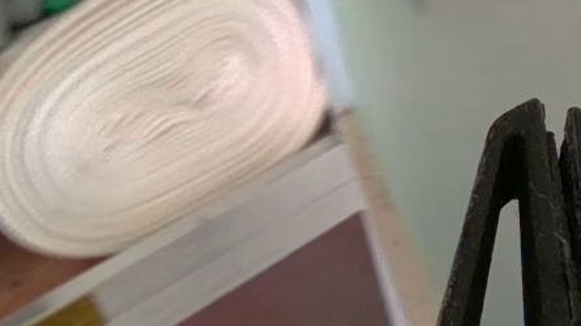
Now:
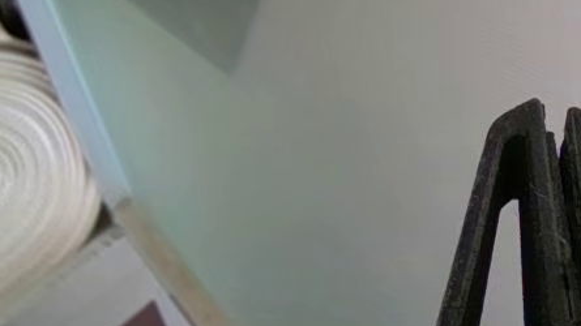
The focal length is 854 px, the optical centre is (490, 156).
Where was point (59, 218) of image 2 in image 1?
[285, 117]
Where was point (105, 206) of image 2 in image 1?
[329, 112]
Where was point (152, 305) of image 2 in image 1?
[358, 214]
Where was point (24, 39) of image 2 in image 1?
out of view
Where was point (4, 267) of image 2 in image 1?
[234, 157]
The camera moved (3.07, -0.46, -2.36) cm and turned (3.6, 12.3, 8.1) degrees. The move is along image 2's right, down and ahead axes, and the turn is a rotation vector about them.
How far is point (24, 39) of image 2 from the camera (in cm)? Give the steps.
In image 1: out of view, so can't triangulate
Depth by eye ≈ 64.8 cm
